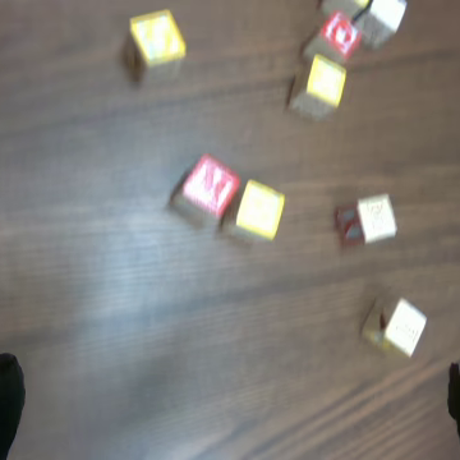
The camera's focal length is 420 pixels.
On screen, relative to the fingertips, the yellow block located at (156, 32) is higher.
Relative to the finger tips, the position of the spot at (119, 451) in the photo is lower.
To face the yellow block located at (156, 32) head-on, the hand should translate 5.0 centimetres left and 7.0 centimetres up.
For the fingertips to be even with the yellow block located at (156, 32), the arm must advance 23.2 centimetres.
